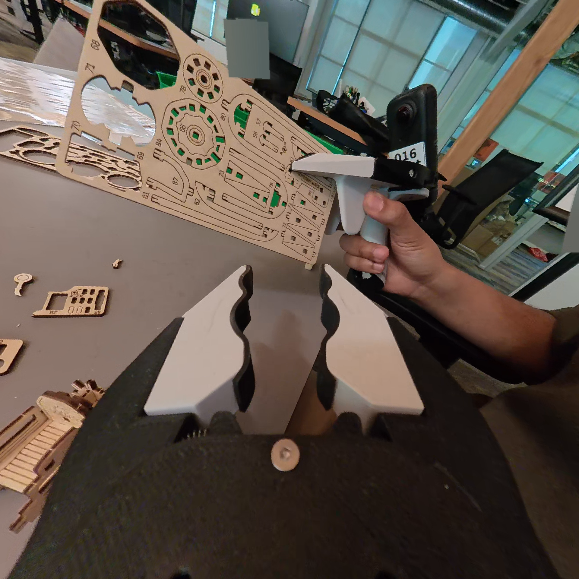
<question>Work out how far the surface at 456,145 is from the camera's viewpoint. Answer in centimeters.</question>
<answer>211.6 centimeters</answer>
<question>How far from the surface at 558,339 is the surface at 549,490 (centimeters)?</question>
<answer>17.8 centimeters</answer>
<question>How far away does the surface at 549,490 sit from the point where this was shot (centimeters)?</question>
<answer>15.5 centimeters</answer>
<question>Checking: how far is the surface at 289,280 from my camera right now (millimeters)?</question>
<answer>294 millimeters</answer>
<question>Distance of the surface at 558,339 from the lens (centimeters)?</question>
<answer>26.0 centimeters</answer>
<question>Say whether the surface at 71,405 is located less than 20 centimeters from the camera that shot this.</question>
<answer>yep</answer>
